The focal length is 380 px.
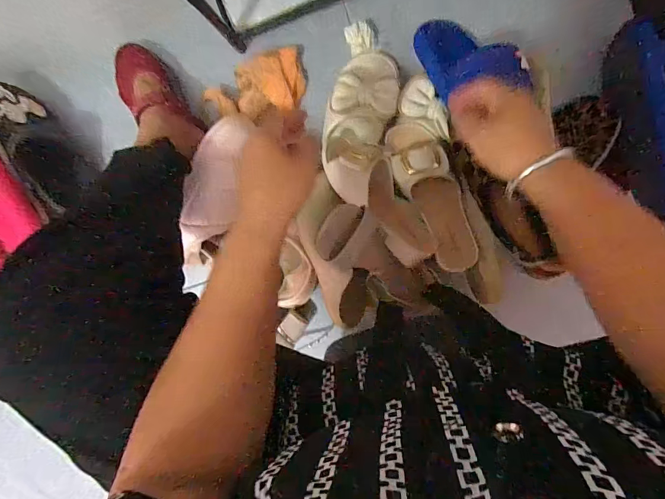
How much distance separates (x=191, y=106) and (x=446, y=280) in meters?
0.512

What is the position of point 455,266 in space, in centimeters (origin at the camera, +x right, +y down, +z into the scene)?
(17.8, 2.4, 54.9)

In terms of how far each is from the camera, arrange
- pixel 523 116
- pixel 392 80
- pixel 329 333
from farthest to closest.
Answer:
pixel 329 333 > pixel 392 80 > pixel 523 116

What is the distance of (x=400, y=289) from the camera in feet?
1.797

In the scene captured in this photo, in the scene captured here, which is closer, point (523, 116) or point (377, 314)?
point (523, 116)

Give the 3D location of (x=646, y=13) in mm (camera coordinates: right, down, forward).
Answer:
(446, -335, 538)

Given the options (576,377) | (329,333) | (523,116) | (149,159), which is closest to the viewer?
(576,377)

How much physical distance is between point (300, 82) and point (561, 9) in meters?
0.425

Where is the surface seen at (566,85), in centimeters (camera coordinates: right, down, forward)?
(38.7, -27.2, 62.8)

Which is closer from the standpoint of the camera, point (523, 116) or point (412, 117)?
point (523, 116)

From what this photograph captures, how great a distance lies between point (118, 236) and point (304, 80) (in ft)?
1.236

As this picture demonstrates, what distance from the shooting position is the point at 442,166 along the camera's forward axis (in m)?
0.518

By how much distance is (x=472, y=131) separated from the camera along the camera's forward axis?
0.342 m

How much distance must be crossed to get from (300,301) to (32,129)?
0.529 m

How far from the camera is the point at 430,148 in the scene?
514mm

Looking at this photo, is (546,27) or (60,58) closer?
(546,27)

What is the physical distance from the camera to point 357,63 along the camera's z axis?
0.590m

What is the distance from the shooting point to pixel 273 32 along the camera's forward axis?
0.600 m

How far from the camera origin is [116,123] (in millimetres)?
767

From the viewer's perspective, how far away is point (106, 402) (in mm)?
470

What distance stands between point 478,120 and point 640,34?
0.426m

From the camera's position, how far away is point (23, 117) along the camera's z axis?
2.027 ft

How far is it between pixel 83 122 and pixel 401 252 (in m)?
0.647
